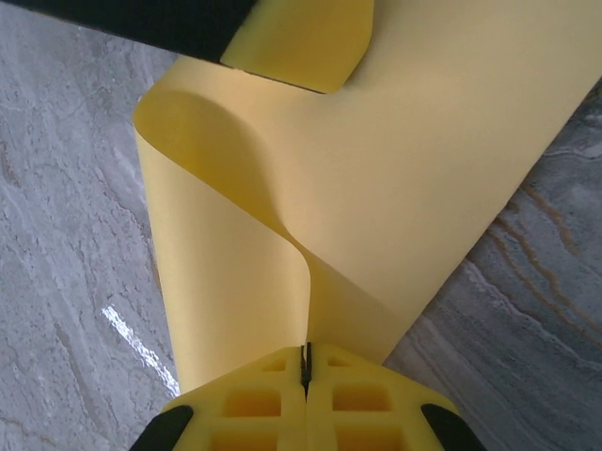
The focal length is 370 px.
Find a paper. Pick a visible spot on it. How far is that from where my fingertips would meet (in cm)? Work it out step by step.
Where the fingertips would meet: at (306, 364), depth: about 9.3 cm
Paper: at (310, 211), depth: about 9.2 cm
Ahead = object depth - fingertip depth = 9.2 - 9.3 = -0.1 cm
Right of the fingertips: about 0.1 cm
Down from the fingertips: about -3.9 cm
Straight-line distance = sqrt(ahead^2 + right^2 + down^2) = sqrt((-0.1)^2 + 0.1^2 + (-3.9)^2) = 3.9 cm
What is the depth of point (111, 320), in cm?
12.9
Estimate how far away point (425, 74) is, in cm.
7.9
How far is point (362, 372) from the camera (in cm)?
7.4
